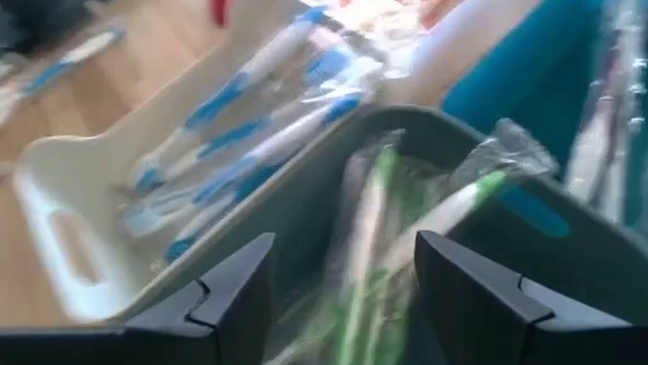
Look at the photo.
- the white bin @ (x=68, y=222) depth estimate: 217 mm.
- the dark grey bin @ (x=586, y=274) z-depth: 143 mm.
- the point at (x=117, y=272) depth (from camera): 223 mm.
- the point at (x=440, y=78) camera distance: 201 mm.
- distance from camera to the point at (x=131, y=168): 261 mm.
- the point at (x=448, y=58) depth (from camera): 212 mm.
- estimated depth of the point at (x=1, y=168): 335 mm.
